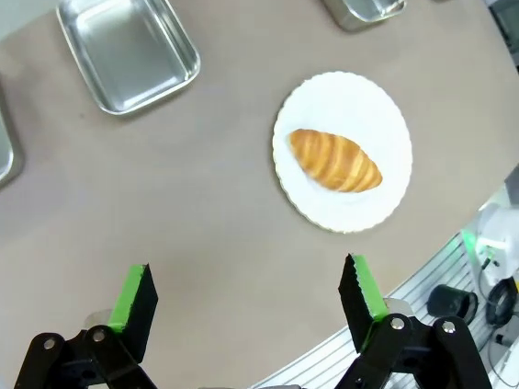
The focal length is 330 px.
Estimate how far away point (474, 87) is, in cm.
50.7
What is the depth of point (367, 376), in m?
0.071
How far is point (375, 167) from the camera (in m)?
0.422
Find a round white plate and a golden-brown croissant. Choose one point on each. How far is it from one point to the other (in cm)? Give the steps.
Round white plate: at (338, 102), depth ≈ 43.8 cm
Golden-brown croissant: at (330, 157), depth ≈ 39.9 cm
Offset in the image plane ≈ 8.5 cm
Depth offset = 43.8 - 39.9 = 3.9 cm
Distance = √(offset in the image plane² + depth offset²) = √(8.5² + 3.9²) = 9.4 cm
